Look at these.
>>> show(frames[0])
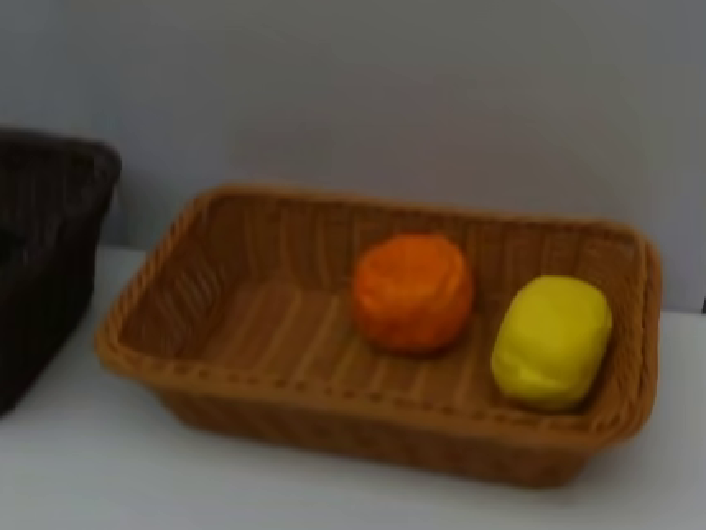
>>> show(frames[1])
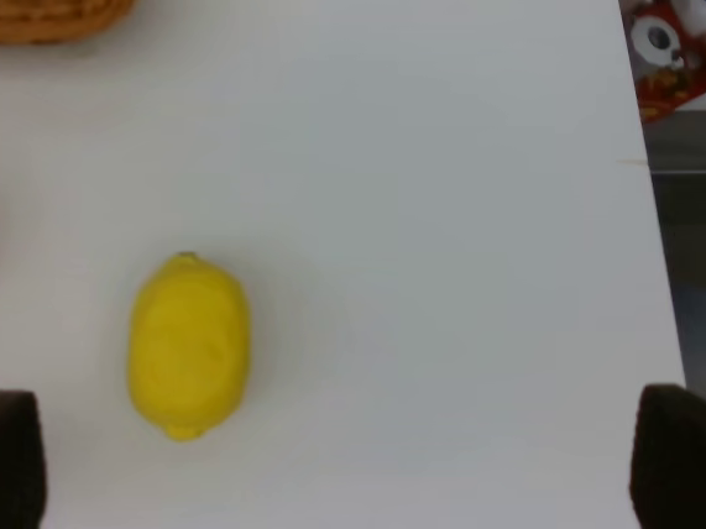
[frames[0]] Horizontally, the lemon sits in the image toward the right.
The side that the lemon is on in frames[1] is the left.
